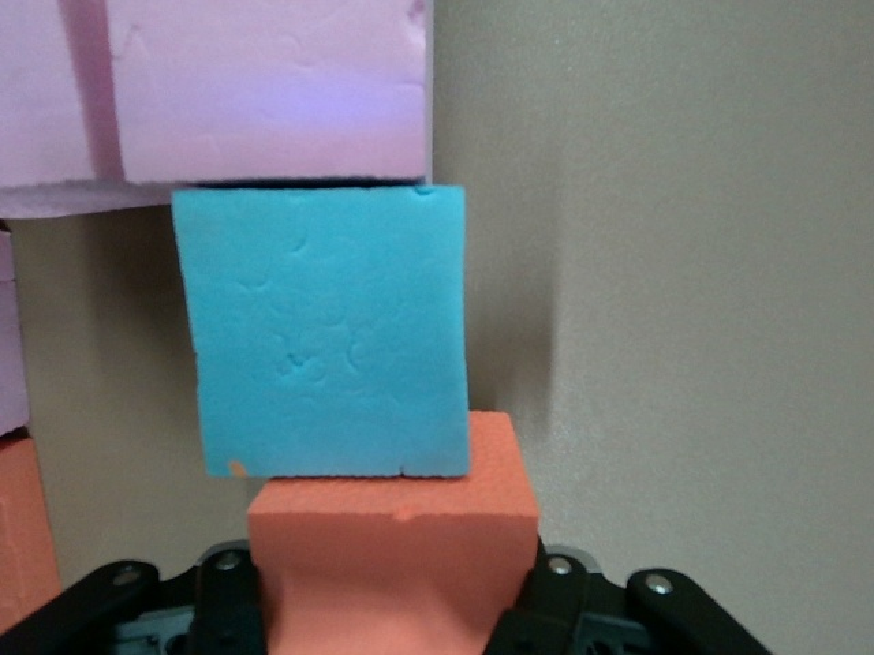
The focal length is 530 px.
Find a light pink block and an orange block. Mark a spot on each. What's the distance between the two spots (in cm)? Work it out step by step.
Light pink block: at (235, 89), depth ≈ 9.7 cm
Orange block: at (387, 565), depth ≈ 11.3 cm
Difference across the image ≈ 9.9 cm
Depth difference = 11.3 − 9.7 = 1.6 cm
Total distance = √(difference across the image² + depth difference²) = √(9.9² + 1.6²) = 10.0 cm
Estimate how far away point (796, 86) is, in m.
0.152
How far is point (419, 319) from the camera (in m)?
0.105
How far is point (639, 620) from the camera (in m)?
0.102
